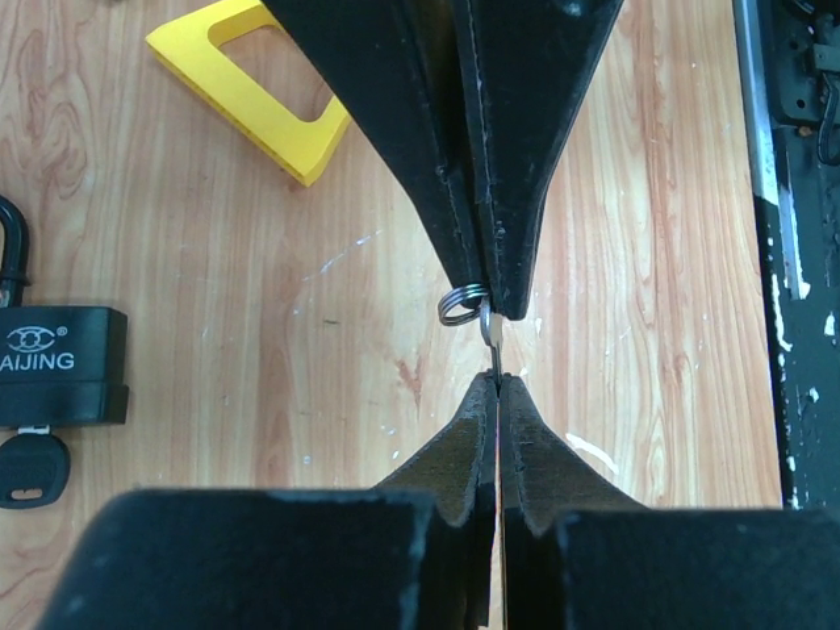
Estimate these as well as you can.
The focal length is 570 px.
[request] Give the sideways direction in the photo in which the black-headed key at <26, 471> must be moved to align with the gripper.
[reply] right
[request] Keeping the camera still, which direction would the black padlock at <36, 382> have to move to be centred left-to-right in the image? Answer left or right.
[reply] right
